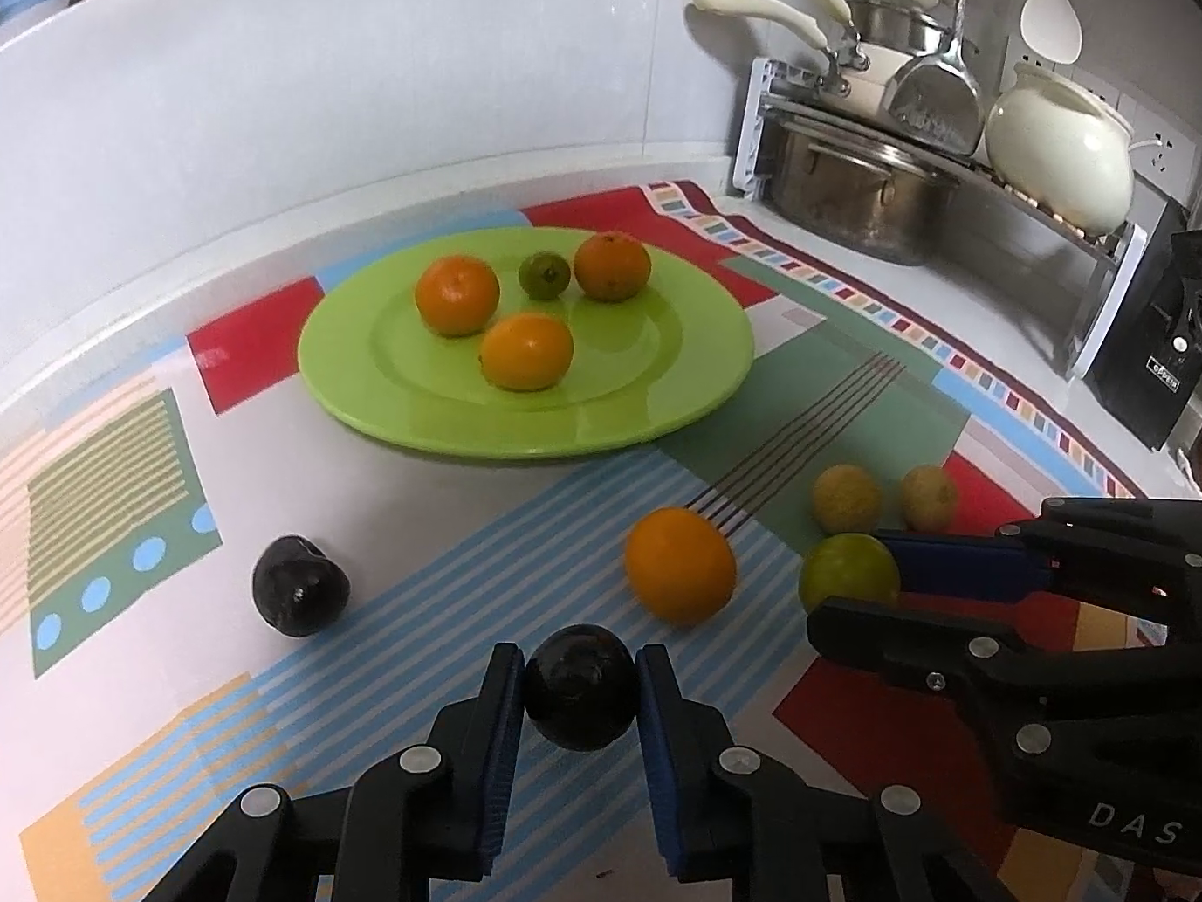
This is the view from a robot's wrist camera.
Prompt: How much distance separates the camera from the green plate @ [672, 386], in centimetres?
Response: 21 cm

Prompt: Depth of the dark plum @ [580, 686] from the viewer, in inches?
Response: 4 in

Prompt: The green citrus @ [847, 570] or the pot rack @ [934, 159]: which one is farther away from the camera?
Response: the pot rack

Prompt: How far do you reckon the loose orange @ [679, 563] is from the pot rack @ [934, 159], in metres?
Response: 0.45 m

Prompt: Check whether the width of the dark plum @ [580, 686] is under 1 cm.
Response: nope

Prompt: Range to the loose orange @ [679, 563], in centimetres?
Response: 14 cm

